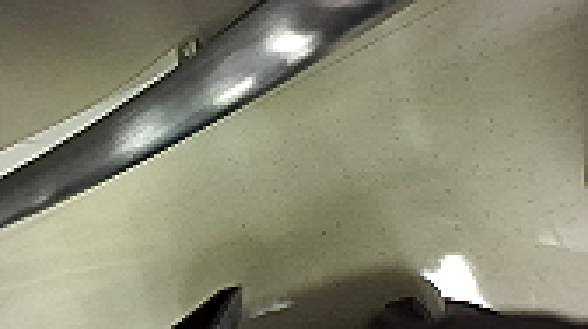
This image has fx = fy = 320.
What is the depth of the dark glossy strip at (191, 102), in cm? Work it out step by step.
Physical size ≈ 5.7 cm
Edge pixels: (174, 74), (206, 124)
Size in pixels = √((206 - 174)² + (124 - 74)²) = 59 px
Depth = focal length × physical size / size in pixels = 320 × 5.7 / 59 = 30.9 cm
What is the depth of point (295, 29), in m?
0.263
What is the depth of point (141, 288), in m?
0.946
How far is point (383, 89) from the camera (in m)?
0.701
